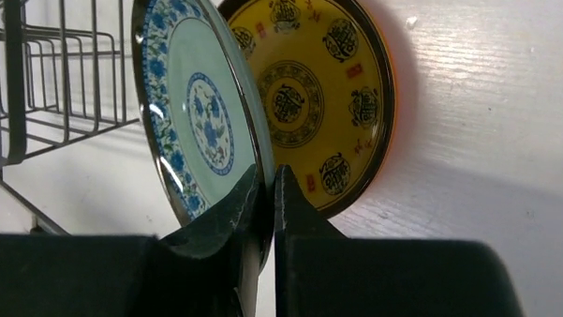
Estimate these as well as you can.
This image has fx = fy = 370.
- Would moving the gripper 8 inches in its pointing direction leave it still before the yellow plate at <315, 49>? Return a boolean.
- False
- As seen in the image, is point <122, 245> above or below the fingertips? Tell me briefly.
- In the image, point <122, 245> is below the fingertips.
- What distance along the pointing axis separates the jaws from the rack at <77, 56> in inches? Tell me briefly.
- About 9.3 inches along the axis.
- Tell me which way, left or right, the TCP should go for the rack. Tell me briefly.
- Hmm, left.
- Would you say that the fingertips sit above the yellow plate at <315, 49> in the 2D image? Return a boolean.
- False.
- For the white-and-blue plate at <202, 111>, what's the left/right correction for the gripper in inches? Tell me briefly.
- Roughly 1.4 inches left for the white-and-blue plate at <202, 111>.
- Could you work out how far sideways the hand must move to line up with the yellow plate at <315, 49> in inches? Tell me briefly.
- Roughly 0.9 inches right.
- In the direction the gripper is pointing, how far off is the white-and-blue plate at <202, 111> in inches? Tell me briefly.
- That'd be 1.8 inches.
